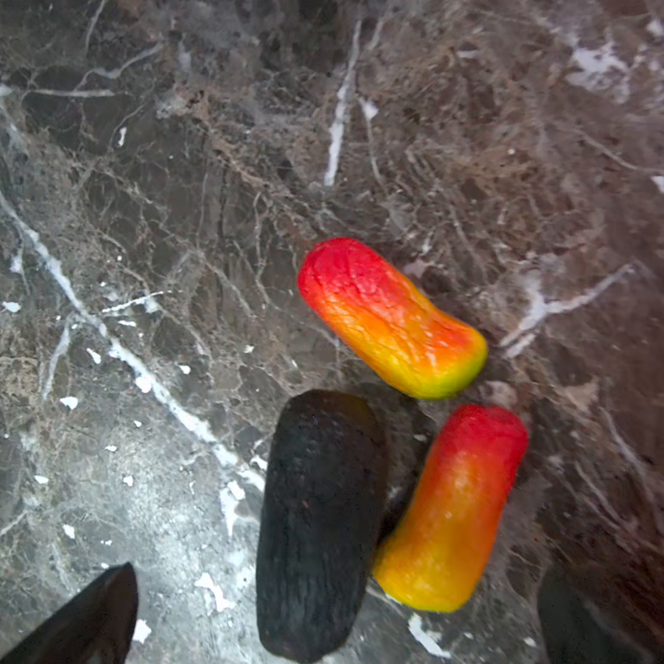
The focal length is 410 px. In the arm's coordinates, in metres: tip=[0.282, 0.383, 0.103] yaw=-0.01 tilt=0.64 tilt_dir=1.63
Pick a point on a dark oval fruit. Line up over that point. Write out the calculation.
Dark oval fruit: pixel (325, 487)
Spot straight below the gripper: (338, 536)
Gap right in the picture ≈ -0.004 m
Gap up in the picture ≈ 0.015 m
Picture right, in the arm's axes = (cos(yaw), sin(yaw)) = (cos(-0.01), sin(-0.01)) = (1.000, -0.010)
Picture up, in the arm's axes = (-sin(yaw), cos(yaw)) = (0.010, 1.000)
Move = gap right * picture right + gap up * picture up = -0.004 * (1.000, -0.010) + 0.015 * (0.010, 1.000) = (-0.004, 0.015) m
Target = tip + move = (0.282, 0.383) + (-0.004, 0.015) = (0.278, 0.398) m
Distance to move = sqrt((-0.004)^2 + 0.015^2) = 0.016 m
Lined up before moving (within 0.02 m)? 0.016 < 0.02, so yes
